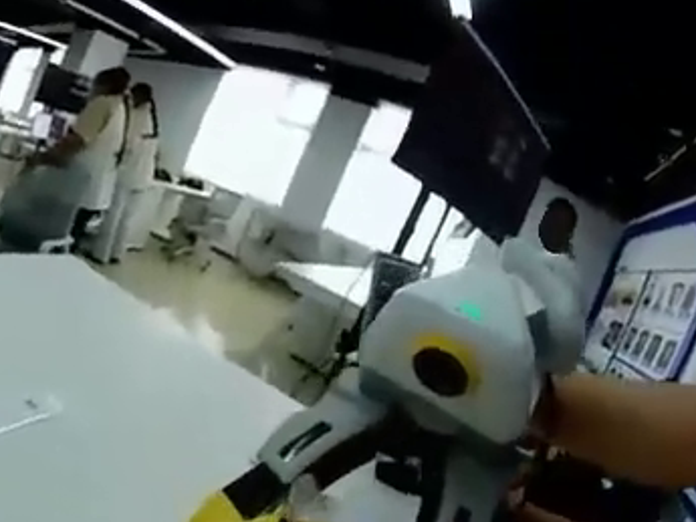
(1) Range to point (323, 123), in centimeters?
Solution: The depth is 527.3 centimeters.
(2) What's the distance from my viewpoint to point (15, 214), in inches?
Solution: Depth: 71.1 inches.
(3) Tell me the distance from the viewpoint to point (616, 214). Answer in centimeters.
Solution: It's 430.5 centimeters away.
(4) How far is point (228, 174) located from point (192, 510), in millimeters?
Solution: It comes to 5371 millimeters.
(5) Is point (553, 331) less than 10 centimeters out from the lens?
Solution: no
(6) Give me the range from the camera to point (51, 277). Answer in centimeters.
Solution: 86.5 centimeters or so.
